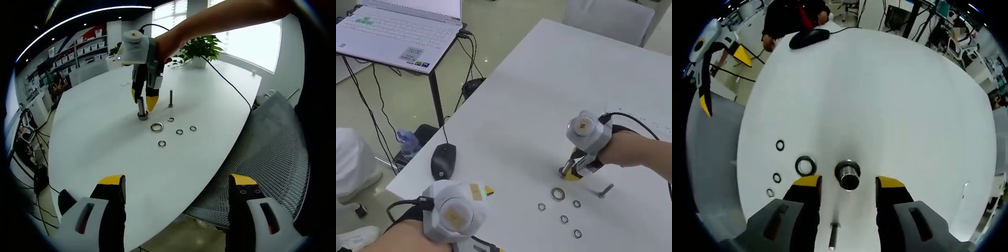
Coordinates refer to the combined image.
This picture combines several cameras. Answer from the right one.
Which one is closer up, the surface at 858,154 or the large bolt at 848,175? The large bolt at 848,175
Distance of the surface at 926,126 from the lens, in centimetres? 16.6 cm
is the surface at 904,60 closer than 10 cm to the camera No
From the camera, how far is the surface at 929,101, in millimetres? 177 mm
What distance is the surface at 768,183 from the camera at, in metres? 0.155 m
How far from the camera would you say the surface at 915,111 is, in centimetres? 17.3 cm
